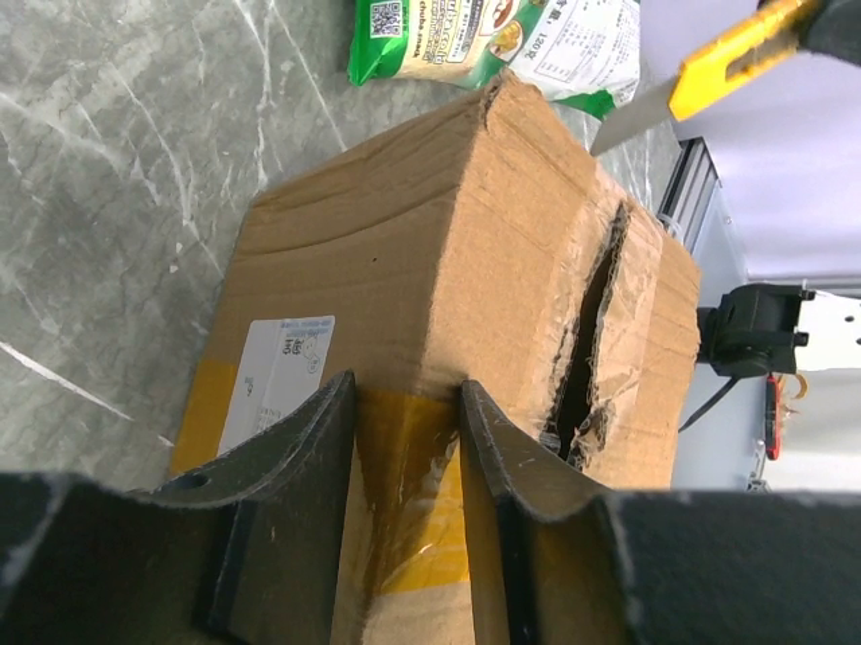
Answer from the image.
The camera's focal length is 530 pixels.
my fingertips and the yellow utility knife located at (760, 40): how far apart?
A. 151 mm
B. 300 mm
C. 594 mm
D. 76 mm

A

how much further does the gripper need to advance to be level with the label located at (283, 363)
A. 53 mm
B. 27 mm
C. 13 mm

B

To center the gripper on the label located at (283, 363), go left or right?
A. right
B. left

B

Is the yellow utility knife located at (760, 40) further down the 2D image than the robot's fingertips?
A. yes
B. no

B

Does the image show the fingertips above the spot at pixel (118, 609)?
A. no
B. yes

B

